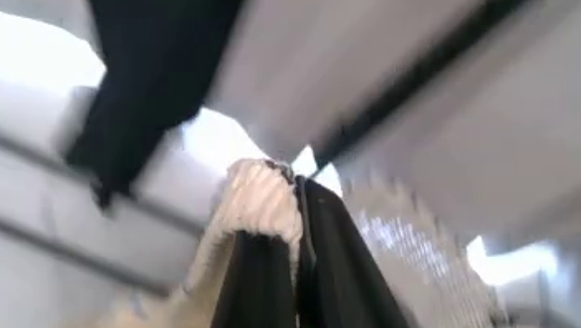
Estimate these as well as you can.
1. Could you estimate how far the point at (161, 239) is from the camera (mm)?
Its depth is about 944 mm.
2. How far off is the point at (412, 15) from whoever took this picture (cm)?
92.4 cm, roughly.
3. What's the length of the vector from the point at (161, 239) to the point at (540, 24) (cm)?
Approximately 71.5 cm.
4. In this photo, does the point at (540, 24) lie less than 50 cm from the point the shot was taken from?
No.
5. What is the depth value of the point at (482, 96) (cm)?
I'd estimate 100.1 cm.
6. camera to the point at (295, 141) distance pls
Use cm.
The depth is 116.8 cm.
